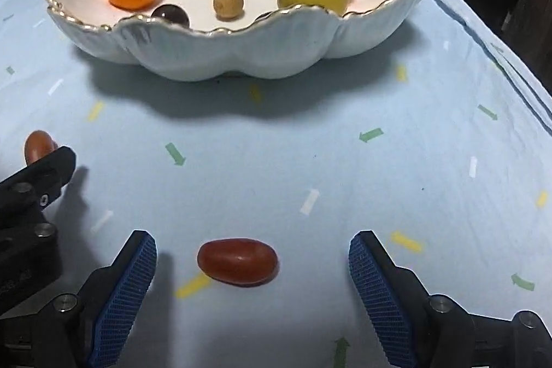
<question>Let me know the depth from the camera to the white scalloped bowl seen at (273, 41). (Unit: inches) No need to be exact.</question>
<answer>The camera is 5 inches from the white scalloped bowl seen at (273, 41).</answer>
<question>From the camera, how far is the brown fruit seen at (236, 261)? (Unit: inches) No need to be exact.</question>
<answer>5 inches.</answer>
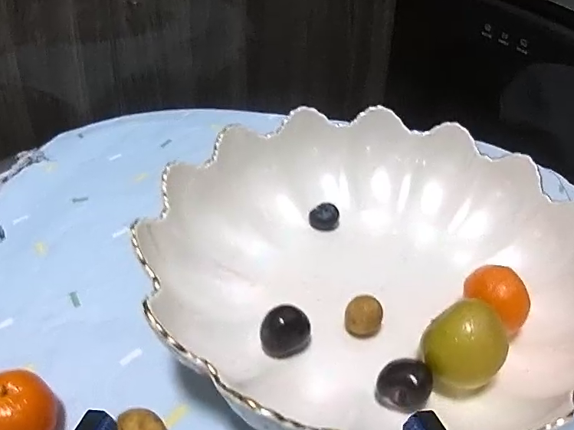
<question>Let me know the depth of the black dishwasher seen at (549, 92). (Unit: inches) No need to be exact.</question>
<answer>The camera is 17 inches from the black dishwasher seen at (549, 92).</answer>
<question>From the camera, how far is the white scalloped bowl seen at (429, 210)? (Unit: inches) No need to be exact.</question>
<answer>13 inches.</answer>
